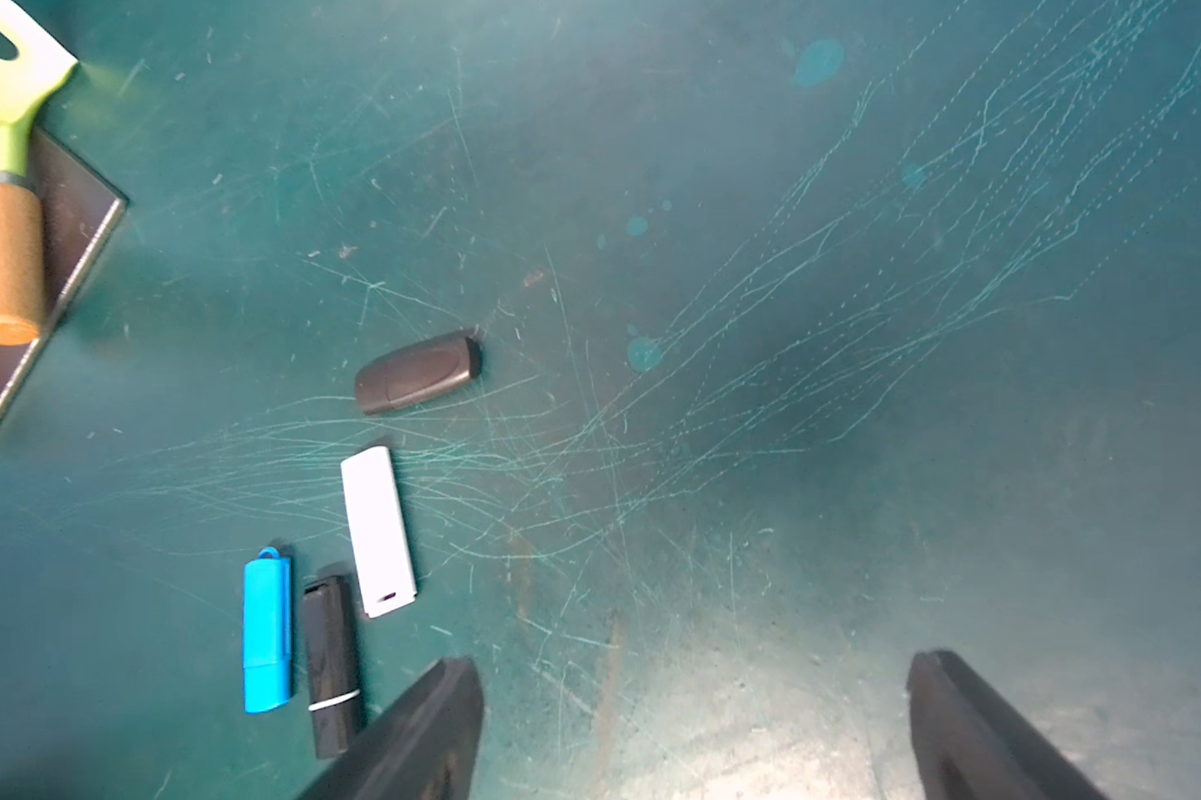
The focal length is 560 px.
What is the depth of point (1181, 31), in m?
0.181
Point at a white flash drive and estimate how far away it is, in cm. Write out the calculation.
Location: (386, 584)
Endpoints: (362, 452), (391, 610)
Span in the image = sqrt((391 - 362)^2 + (610 - 452)^2) = 161 px
True span ≈ 5.9 cm
Distance = focal length * true span / span in the image = 560 * 5.9 / 161 = 20.5 cm
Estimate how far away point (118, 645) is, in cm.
24.3
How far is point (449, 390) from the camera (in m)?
0.221
